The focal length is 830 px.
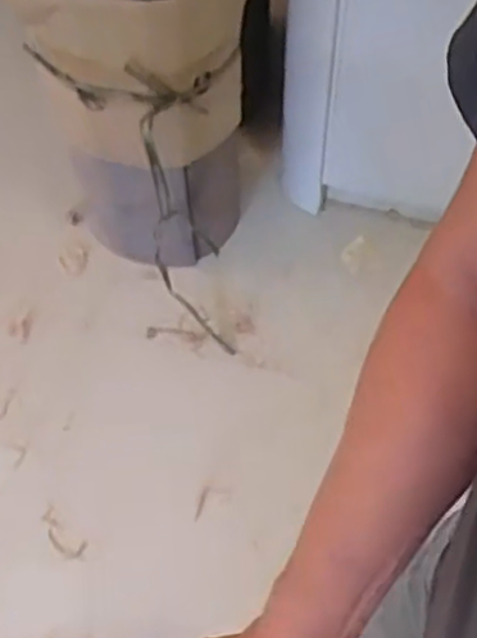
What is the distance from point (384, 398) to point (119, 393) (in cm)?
117.5

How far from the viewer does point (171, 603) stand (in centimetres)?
134.4

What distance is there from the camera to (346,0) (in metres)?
1.409

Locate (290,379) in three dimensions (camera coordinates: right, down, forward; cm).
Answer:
(10.0, 11.4, 155.9)

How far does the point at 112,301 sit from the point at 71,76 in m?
0.465

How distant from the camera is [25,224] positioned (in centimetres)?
170.0

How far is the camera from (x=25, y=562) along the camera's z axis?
4.437ft

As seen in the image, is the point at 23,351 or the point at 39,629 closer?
the point at 39,629

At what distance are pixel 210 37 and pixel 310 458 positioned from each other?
2.362 ft

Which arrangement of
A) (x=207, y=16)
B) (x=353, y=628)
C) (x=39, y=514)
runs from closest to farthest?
1. (x=353, y=628)
2. (x=207, y=16)
3. (x=39, y=514)

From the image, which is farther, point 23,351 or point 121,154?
point 23,351

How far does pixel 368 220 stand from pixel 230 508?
691 millimetres

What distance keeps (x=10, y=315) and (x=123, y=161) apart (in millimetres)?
394

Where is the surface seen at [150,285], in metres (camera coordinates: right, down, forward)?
(-0.167, -0.063, 1.669)

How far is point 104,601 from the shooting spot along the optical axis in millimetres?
1326

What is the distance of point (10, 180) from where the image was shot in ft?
5.631

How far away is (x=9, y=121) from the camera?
1.892 m

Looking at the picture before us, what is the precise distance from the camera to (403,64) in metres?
1.556

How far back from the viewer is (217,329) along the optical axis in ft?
5.260

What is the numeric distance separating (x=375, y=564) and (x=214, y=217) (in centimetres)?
126.8

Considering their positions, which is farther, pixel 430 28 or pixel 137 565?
pixel 430 28

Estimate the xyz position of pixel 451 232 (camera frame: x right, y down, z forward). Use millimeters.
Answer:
(99, -40, 379)

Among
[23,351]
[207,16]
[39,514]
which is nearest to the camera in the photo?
[207,16]
